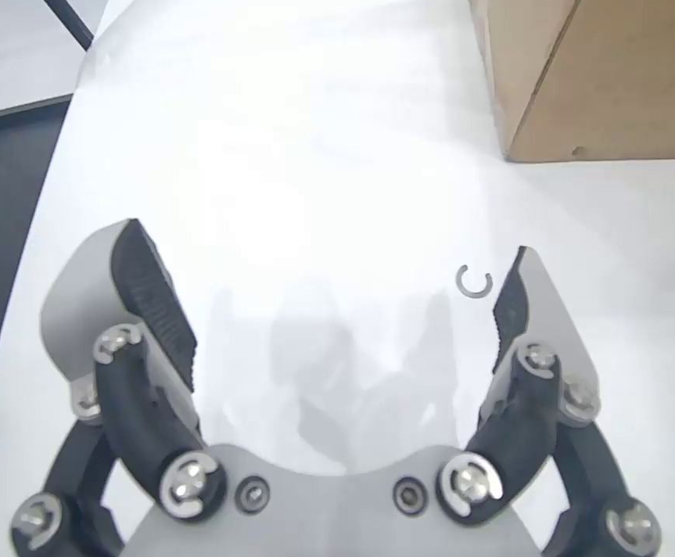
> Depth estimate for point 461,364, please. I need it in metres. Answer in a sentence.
The z-distance from the camera to point 461,364 is 0.186m.
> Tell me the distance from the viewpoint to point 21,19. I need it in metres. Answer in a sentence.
The camera is separated from point 21,19 by 1.348m.
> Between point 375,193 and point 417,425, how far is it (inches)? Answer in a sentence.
The straight-line distance between point 417,425 and point 375,193 is 4.9in.
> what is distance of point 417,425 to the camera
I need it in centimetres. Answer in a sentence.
The depth of point 417,425 is 18.0cm.
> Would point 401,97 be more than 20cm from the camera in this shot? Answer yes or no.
yes
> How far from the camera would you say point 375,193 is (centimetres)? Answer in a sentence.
Point 375,193 sits 21.9cm from the camera.
